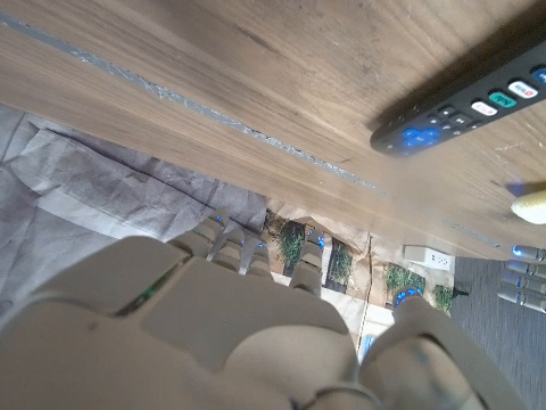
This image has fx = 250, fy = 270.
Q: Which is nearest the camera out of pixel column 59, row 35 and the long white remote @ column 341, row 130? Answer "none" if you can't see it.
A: none
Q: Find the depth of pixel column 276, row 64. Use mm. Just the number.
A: 183
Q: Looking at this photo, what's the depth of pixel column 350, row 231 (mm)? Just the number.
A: 676
